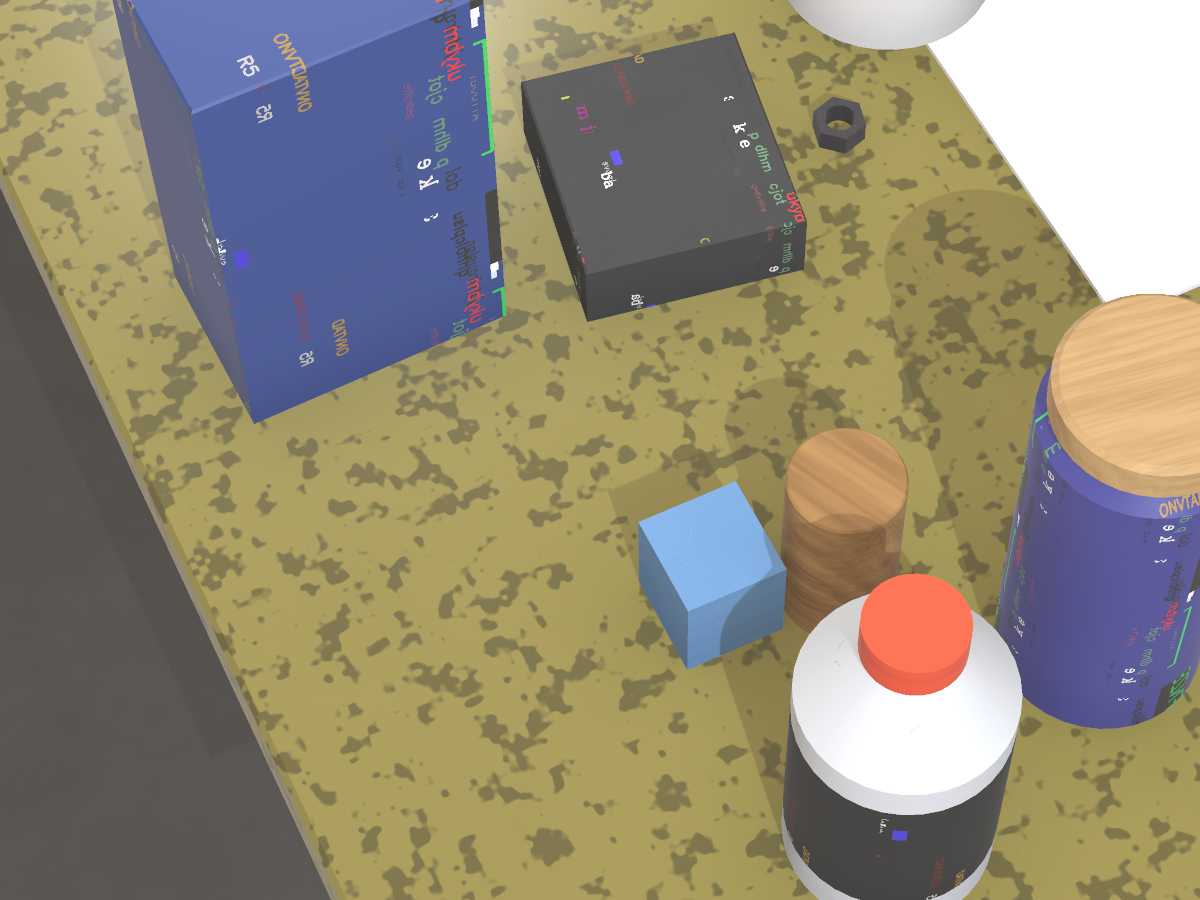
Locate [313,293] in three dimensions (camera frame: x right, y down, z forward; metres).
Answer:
(-0.089, -0.049, 1.002)

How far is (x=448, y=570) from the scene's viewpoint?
3.334 feet

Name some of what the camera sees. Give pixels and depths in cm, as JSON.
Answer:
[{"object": "cylinder", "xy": [840, 521], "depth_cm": 94.5}, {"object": "box", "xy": [663, 176], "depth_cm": 105.8}]

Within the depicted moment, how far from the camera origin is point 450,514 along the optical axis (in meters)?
1.027

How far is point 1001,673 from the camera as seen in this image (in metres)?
0.884

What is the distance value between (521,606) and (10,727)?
1.064 meters

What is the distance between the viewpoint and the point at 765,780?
977 millimetres

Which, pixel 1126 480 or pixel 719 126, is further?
pixel 719 126

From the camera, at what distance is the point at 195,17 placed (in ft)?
3.021

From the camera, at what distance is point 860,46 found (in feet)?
3.670

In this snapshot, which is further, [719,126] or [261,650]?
[719,126]

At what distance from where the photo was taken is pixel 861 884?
0.931m

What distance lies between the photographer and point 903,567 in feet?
3.328

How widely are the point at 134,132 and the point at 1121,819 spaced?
409 mm

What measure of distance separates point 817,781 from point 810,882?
68 millimetres

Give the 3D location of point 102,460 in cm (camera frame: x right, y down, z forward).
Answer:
(-32.5, 0.7, 210.9)

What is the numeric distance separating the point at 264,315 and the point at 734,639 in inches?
6.94
